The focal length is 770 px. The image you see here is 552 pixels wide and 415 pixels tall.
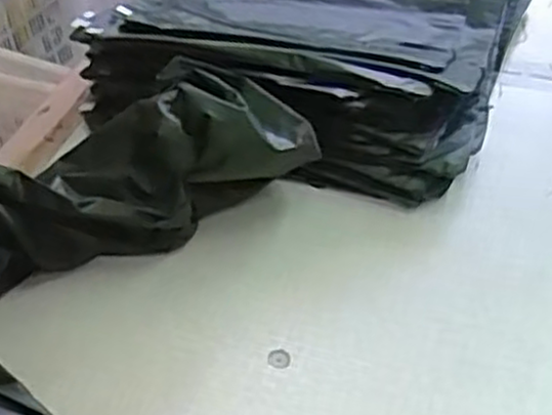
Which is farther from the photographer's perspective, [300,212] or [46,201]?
[300,212]

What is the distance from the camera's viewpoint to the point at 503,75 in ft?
2.29

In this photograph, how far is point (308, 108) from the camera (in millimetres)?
563

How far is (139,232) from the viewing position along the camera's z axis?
522 millimetres

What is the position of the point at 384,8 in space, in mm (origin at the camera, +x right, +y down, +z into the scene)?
(100, -184, 739)

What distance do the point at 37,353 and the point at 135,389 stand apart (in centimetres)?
7.1

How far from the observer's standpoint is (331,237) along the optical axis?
0.56 m

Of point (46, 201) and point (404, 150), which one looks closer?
point (46, 201)

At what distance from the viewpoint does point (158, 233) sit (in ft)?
1.72

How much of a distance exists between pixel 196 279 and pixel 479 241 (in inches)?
8.16

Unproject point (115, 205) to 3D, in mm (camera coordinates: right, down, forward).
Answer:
(-106, -1, 499)

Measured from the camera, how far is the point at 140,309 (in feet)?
1.67

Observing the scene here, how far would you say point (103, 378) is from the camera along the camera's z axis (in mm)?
472

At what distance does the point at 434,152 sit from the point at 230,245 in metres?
0.17

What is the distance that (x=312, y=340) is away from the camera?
49.6cm

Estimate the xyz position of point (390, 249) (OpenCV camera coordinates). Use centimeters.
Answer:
(8.1, 3.1, 55.7)

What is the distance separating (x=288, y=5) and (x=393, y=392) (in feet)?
1.37

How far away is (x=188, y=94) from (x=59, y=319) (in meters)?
0.17

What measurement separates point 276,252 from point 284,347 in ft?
0.29

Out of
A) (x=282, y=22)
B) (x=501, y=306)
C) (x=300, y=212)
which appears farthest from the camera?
(x=282, y=22)

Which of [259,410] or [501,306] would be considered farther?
[501,306]

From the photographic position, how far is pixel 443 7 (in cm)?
73.3

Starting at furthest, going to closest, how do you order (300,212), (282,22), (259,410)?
(282,22) > (300,212) > (259,410)
